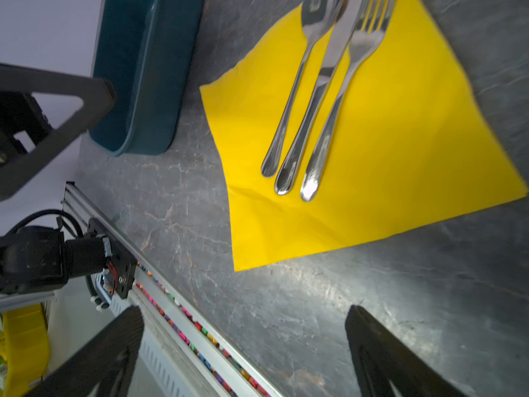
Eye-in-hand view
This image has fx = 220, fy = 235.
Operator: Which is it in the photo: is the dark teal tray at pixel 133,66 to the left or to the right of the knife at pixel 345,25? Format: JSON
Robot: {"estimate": "left"}
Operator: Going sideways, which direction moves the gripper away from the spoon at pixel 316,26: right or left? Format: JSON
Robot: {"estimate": "left"}
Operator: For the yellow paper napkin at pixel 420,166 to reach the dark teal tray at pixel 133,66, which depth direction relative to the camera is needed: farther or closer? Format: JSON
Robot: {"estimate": "farther"}
